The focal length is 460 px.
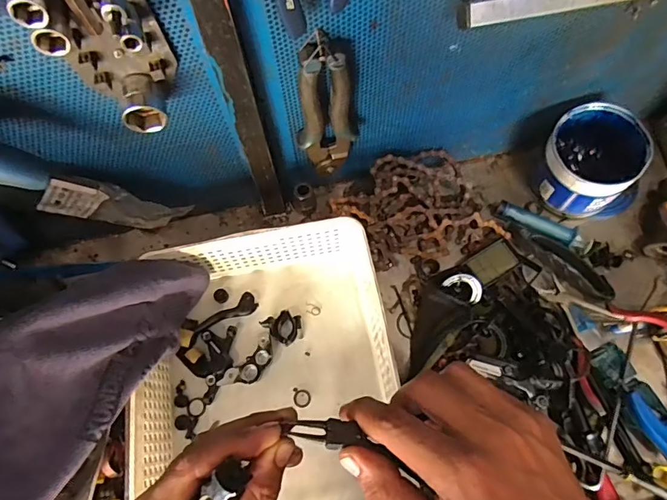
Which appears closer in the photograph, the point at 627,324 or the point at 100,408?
the point at 100,408

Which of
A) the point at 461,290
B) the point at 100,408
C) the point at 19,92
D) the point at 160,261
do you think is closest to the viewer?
the point at 19,92

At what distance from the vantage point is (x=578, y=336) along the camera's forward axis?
510 millimetres

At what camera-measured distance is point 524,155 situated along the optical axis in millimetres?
607

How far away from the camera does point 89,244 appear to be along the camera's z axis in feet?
1.918

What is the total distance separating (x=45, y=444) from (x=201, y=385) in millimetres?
160

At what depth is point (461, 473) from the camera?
21.8 centimetres

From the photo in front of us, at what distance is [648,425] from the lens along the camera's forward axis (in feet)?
1.493

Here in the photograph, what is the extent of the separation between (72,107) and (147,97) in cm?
7.2

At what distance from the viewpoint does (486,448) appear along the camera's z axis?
228mm

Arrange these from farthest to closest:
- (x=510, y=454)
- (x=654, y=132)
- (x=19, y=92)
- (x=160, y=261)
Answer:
(x=654, y=132) → (x=160, y=261) → (x=19, y=92) → (x=510, y=454)

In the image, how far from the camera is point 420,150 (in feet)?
1.835

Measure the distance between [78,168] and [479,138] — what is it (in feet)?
1.469

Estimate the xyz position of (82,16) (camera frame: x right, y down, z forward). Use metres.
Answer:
(-0.155, -0.144, 0.285)

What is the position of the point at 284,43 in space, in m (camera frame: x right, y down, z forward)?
(-0.040, -0.166, 0.372)

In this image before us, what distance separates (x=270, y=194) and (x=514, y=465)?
0.390 metres

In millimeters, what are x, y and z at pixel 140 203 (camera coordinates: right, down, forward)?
(-204, -49, 488)

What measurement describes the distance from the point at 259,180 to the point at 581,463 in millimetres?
442

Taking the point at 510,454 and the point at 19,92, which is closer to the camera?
the point at 510,454

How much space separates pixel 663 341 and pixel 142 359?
1.781ft

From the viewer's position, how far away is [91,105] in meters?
0.380

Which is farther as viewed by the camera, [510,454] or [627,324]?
[627,324]

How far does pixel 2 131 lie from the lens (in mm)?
384
